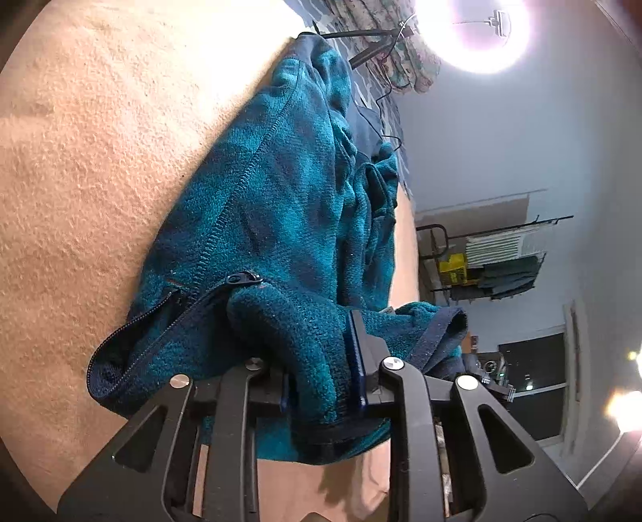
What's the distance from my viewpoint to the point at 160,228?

0.11 m

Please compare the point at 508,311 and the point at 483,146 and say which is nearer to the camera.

the point at 483,146

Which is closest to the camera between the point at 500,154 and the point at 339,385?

the point at 339,385

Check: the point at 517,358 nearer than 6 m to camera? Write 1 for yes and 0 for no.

1

